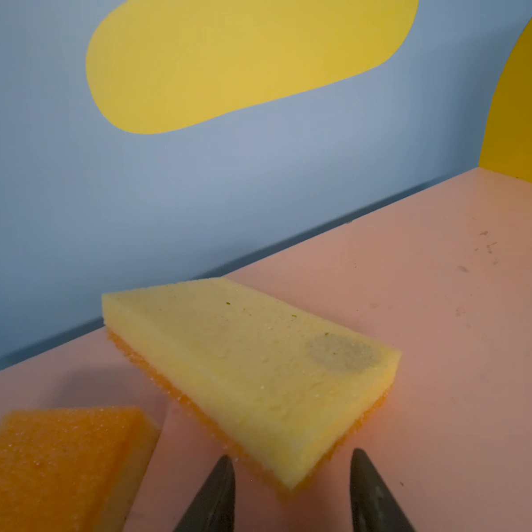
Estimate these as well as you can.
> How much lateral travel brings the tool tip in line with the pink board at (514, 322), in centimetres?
For the pink board at (514, 322): 11.4 centimetres right.
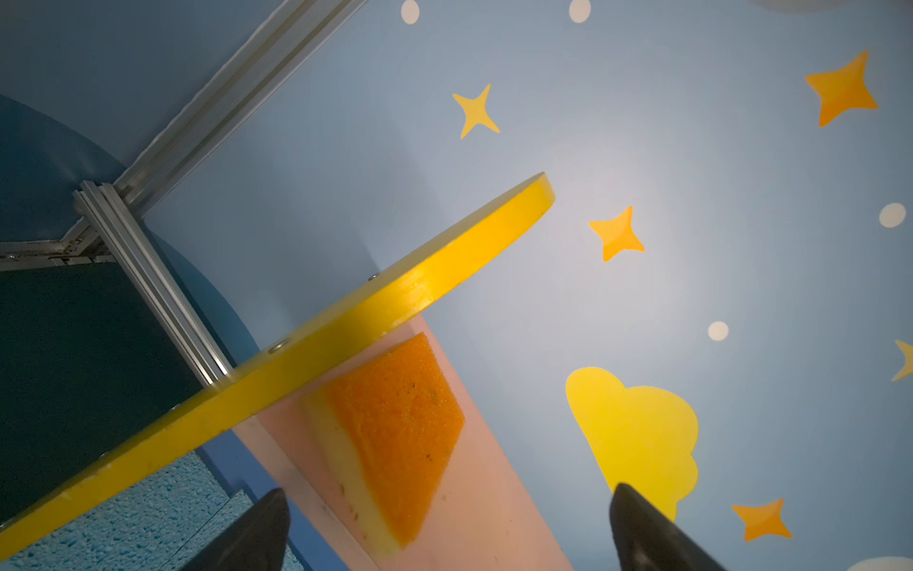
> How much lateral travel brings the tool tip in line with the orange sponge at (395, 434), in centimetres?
For the orange sponge at (395, 434): 2.3 centimetres left.
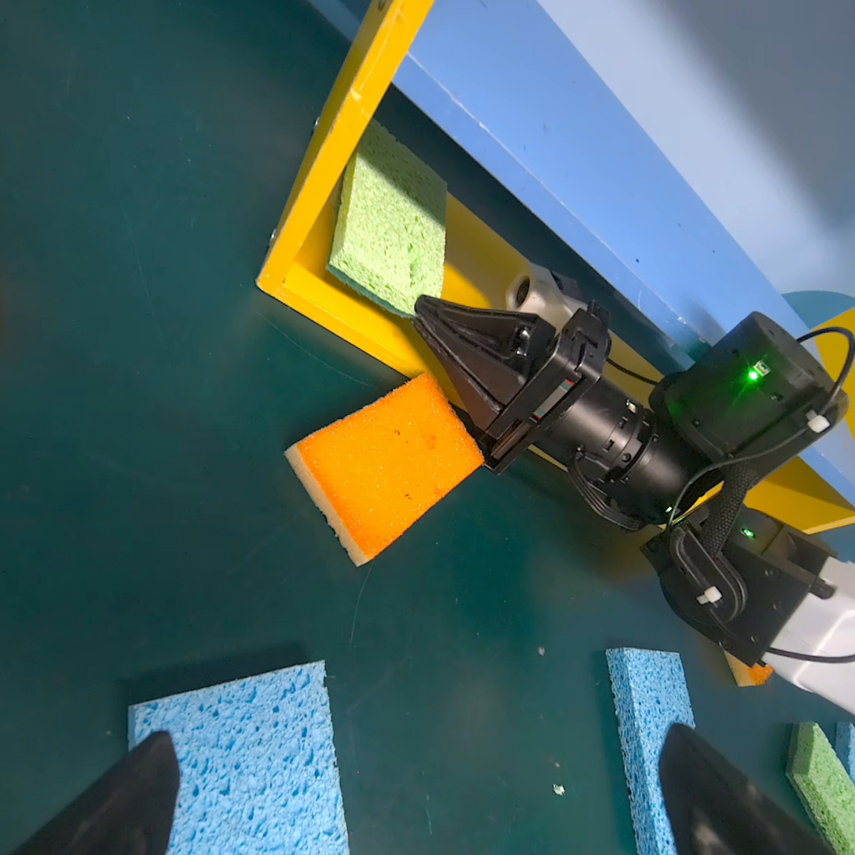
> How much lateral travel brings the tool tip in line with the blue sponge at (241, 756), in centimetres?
For the blue sponge at (241, 756): 6.7 centimetres left.
